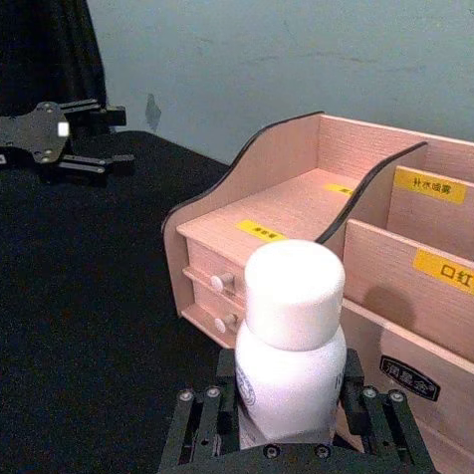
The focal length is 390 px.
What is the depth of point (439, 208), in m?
0.270
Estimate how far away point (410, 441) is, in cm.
11.7
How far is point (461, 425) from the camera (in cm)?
17.9
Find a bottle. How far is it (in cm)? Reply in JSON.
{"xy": [291, 343], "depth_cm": 12.4}
